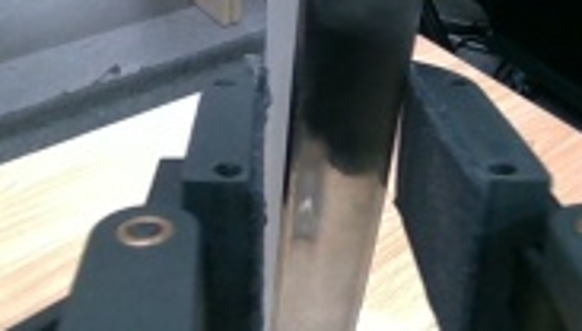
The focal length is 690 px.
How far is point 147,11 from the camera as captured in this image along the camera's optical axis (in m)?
1.735

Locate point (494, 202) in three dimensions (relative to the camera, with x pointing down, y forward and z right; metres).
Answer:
(0.004, 0.075, 0.021)

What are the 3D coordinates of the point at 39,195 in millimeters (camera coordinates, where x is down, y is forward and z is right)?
(19, 433, -158)

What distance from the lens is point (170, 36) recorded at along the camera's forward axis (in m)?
1.657

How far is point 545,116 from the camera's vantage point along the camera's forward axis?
1.719ft

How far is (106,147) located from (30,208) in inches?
2.70

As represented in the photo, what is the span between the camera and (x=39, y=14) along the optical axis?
169.7cm

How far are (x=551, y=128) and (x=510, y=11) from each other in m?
1.059

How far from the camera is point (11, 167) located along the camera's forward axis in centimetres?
45.0

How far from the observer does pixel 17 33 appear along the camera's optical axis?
1625mm

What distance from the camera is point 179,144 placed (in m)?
0.476

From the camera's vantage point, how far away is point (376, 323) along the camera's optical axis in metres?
0.364

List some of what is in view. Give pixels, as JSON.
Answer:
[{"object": "shaft", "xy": [335, 227]}]
